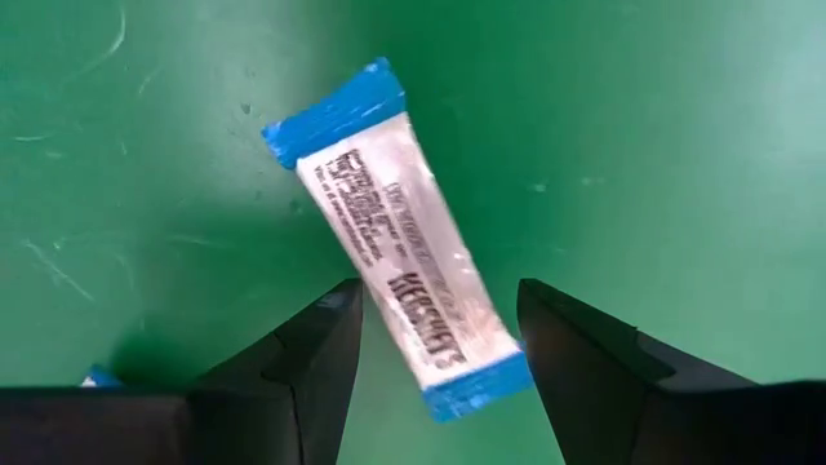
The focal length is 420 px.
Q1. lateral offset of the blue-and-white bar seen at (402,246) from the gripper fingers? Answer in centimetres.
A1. Should be 1.3 centimetres left.

